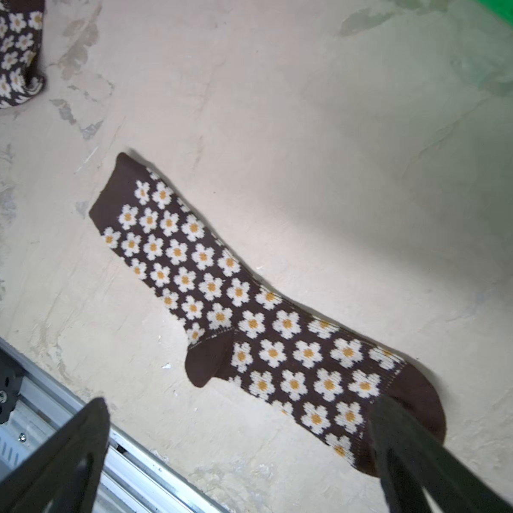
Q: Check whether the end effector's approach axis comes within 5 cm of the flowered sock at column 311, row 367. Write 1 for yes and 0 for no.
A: 0
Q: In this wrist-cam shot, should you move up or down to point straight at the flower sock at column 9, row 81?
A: Up.
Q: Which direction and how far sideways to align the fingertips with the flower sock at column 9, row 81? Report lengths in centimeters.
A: Left by 23.3 cm.
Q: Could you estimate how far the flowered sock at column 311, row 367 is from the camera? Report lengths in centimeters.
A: About 22.1 cm.
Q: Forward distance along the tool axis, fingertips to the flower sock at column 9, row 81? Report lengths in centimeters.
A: About 26.6 cm.
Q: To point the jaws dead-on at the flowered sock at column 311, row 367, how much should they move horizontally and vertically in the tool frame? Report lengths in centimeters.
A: Right by 5.4 cm / down by 8.3 cm.
